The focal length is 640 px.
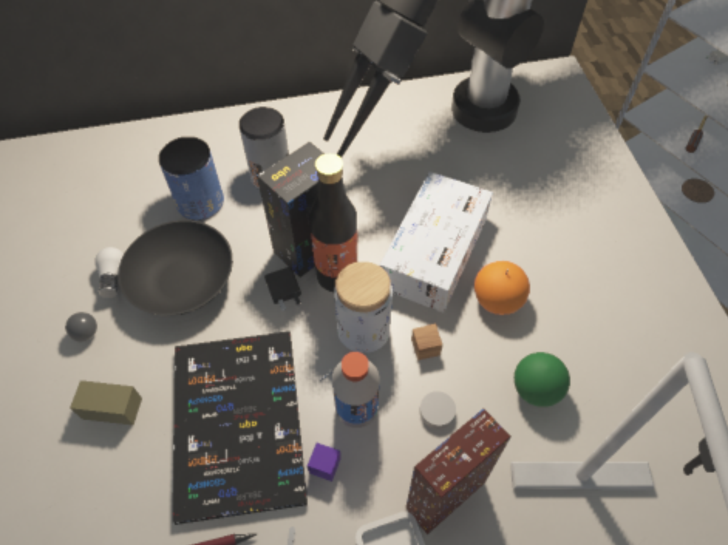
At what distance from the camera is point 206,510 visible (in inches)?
28.64

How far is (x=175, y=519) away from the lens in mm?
722

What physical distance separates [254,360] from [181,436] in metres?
0.13

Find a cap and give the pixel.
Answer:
(438,409)

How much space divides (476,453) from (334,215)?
32.1 centimetres

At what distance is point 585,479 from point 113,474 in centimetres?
55.3

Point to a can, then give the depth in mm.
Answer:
[263, 139], 902 mm

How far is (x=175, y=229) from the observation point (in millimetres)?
924

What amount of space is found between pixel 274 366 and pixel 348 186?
32.8cm

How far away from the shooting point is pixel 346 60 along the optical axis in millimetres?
1116

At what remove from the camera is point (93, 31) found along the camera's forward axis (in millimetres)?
973

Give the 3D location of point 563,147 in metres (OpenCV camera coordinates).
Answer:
(0.323, -0.203, 1.048)

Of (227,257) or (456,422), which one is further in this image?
(227,257)

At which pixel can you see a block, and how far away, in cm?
[105,402], 77.1 cm

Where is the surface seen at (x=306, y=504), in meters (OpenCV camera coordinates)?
(-0.066, 0.267, 0.737)

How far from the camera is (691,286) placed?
0.90 m

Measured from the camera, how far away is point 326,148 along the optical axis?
1.05 metres

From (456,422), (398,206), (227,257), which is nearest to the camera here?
(456,422)

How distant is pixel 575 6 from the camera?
3.676 feet
